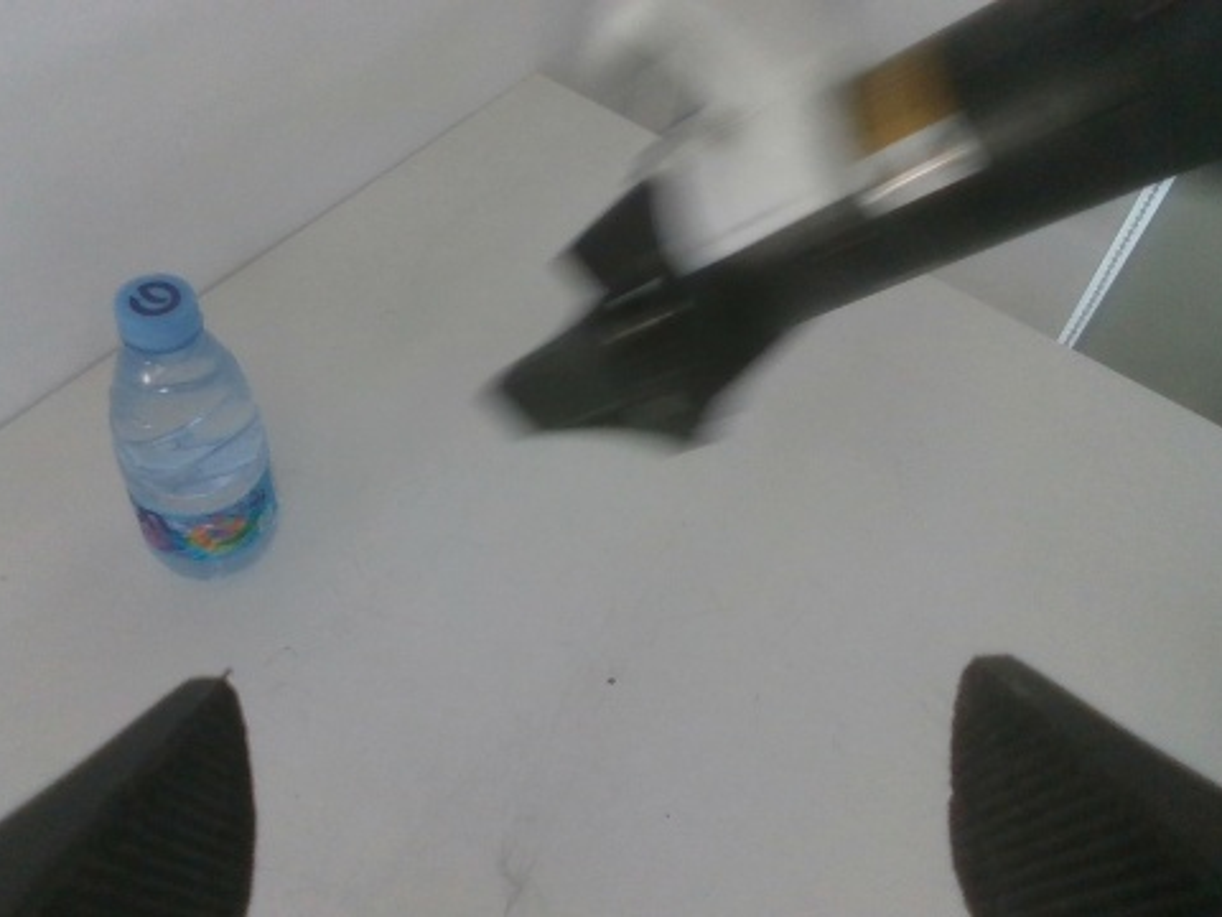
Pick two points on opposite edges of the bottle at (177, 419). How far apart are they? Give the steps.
True size ≈ 5.9 cm
Edge pixels: (113, 441), (250, 395)
Size in pixels = √((250 − 113)² + (441 − 395)²) = 145 px
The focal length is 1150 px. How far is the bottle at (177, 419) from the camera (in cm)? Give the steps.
Depth = focal length × true size / size in pixels = 1150 × 5.9 / 145 = 46.8 cm
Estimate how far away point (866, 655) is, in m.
0.564
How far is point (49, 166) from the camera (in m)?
0.564
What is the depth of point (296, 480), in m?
0.629
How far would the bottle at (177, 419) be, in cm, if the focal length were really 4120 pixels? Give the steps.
Depth = focal length × true size / size in pixels = 4120 × 5.9 / 145 = 167.6 cm
